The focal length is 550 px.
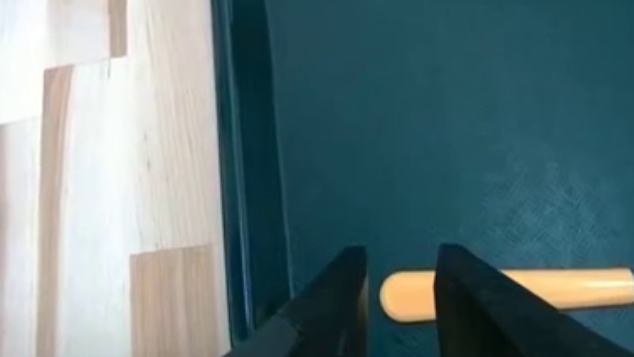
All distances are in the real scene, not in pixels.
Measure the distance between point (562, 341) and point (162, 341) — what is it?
0.20 metres

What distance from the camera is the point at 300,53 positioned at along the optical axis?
259 millimetres

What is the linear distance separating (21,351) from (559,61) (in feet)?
0.89

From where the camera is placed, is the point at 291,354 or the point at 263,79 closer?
the point at 291,354

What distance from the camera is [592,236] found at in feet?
0.71

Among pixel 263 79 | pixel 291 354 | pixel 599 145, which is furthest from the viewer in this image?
pixel 263 79

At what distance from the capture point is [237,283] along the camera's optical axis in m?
0.22

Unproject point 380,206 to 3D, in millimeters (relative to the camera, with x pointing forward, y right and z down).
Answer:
(234, 28, 12)

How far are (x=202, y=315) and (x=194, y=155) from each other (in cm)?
7.3

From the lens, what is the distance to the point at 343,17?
26.1 cm

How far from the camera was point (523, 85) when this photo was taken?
0.780 feet

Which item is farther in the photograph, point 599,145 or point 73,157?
point 73,157

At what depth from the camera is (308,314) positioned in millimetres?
74

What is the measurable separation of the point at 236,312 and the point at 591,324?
0.459 feet

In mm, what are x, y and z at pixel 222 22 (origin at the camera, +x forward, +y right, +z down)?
(251, -43, -72)

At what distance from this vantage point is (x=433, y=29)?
25.2cm

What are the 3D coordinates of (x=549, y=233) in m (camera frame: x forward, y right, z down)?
(0.219, 0.097, 0.023)

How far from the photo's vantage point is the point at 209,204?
0.25m

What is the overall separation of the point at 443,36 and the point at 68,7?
0.20 m

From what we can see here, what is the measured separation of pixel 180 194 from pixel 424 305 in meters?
0.12

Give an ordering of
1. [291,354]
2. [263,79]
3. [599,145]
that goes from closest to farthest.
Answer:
[291,354]
[599,145]
[263,79]

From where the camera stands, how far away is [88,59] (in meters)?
0.28
